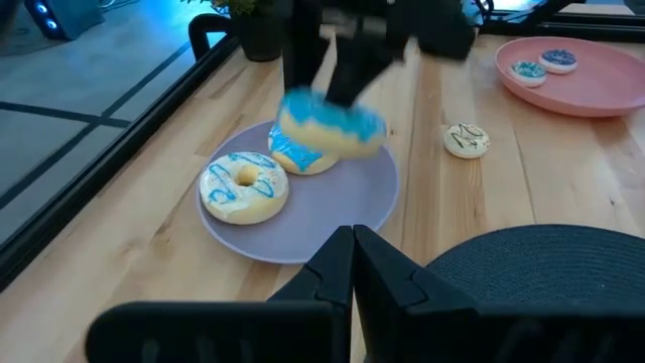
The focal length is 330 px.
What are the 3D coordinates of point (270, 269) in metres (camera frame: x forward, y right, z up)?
(0.281, -0.047, -0.073)

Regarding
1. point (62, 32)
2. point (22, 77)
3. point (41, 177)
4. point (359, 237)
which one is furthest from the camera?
point (62, 32)

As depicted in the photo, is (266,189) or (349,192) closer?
(266,189)

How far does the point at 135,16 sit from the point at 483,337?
12.989 feet

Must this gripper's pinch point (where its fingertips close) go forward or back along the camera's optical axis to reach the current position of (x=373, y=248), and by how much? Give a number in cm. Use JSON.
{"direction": "back", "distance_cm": 2.4}

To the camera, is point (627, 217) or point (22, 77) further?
point (22, 77)

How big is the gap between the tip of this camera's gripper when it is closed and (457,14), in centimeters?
14.5

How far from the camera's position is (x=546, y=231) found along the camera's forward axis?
11.63 inches

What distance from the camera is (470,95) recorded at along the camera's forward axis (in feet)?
1.51

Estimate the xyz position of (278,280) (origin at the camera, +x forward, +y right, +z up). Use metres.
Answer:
(0.274, -0.039, -0.080)

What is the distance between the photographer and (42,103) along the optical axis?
2.09 m

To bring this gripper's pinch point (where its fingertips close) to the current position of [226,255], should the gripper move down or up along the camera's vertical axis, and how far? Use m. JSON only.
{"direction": "down", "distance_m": 0.044}

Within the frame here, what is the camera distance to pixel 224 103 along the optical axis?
18.29 inches

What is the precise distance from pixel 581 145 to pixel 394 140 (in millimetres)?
217

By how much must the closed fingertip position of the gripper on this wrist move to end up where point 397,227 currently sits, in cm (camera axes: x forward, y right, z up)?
(19.8, 5.8, -2.1)

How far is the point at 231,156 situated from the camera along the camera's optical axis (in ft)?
1.06

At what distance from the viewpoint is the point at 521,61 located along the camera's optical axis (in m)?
0.47

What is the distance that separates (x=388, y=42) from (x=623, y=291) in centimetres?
26.6

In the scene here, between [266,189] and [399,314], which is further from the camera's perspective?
[266,189]

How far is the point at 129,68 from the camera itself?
2380 mm

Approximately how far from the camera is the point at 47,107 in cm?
205.5

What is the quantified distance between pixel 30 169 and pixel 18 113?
2.151 feet

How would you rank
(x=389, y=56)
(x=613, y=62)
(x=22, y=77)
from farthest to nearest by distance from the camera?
1. (x=22, y=77)
2. (x=613, y=62)
3. (x=389, y=56)

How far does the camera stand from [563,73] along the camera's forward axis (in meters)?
0.47

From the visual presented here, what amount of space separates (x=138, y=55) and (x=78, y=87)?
1.686 ft

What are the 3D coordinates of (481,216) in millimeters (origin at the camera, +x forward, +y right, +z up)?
(313, 151, -30)

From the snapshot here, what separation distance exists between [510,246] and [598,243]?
0.255ft
